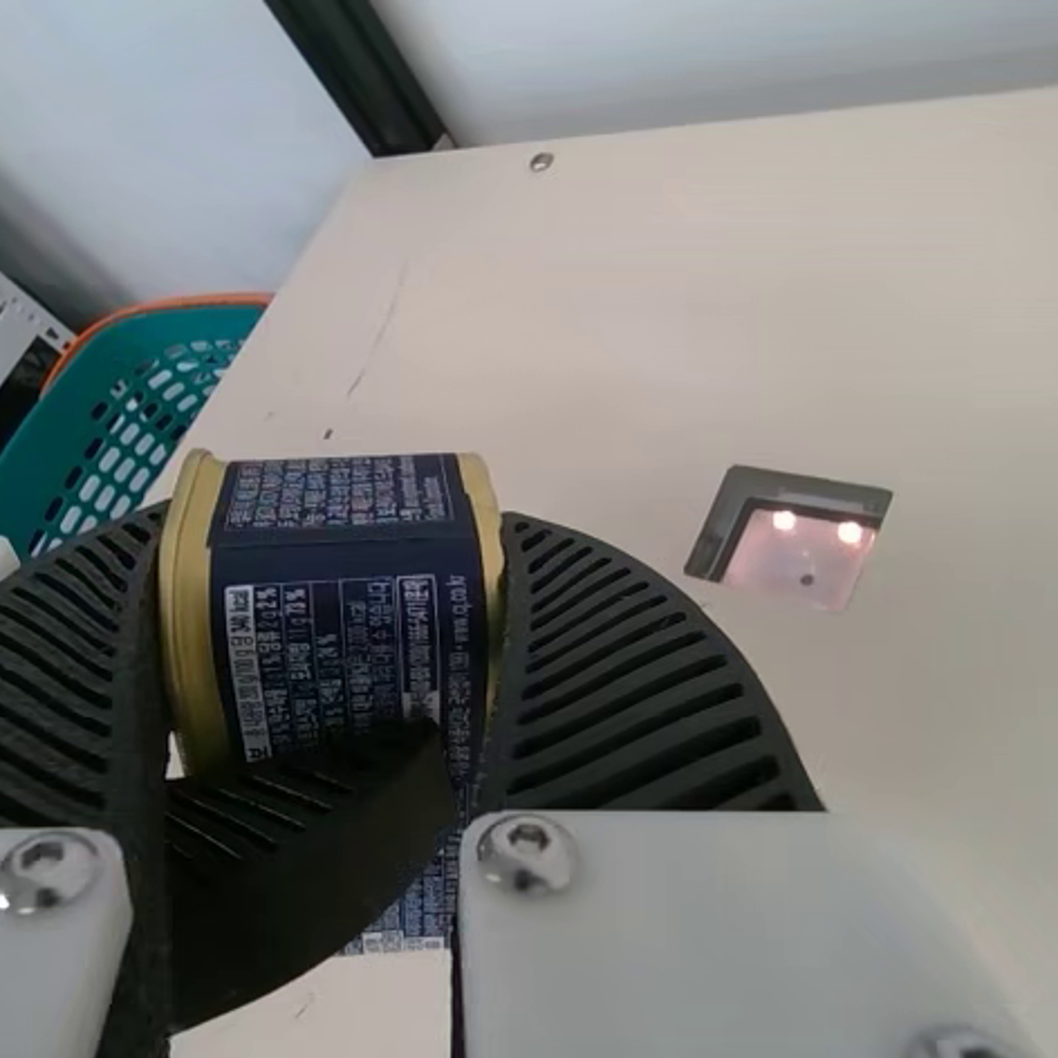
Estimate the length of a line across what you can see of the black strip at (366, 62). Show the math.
True size ≈ 5.4 cm
Edge pixels: (328, 89), (392, 45)
Size in pixels = √((392 − 328)² + (89 − 45)²) = 78 px
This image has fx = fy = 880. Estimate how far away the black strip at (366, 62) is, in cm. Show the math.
Distance = focal length × true size / size in pixels = 880 × 5.4 / 78 = 60.9 cm
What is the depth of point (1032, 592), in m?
0.277
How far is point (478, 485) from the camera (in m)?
0.127
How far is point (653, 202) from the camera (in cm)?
46.0
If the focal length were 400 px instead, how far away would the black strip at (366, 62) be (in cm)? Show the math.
Distance = focal length × true size / size in pixels = 400 × 5.4 / 78 = 27.7 cm
